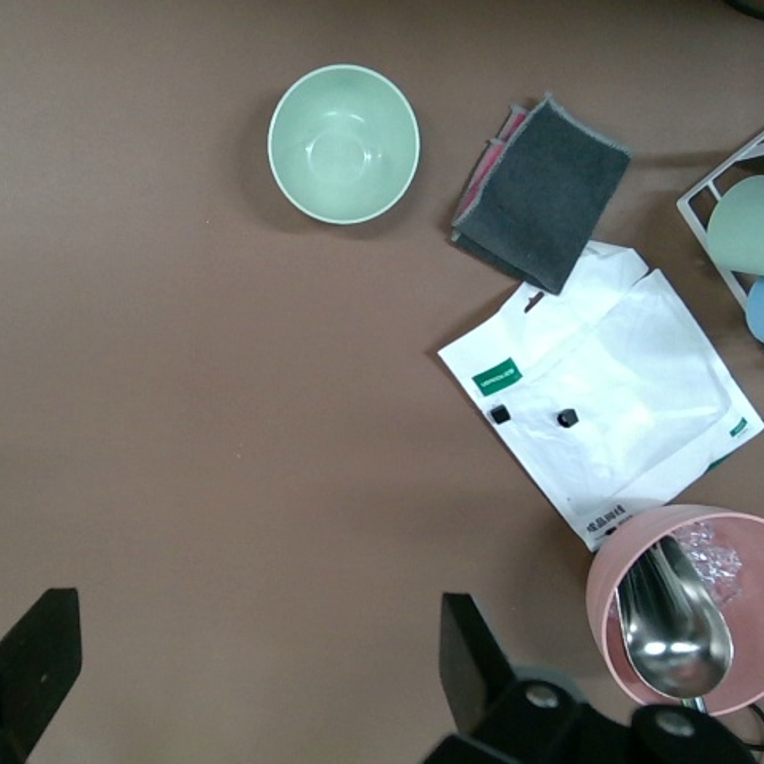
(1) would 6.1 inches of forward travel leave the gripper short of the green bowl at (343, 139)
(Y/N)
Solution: Y
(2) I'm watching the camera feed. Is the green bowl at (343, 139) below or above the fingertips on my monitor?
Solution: Above
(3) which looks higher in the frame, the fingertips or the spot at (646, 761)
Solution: The fingertips
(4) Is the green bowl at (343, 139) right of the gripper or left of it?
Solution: Right
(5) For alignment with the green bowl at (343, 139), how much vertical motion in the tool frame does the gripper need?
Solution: 8.9 inches up
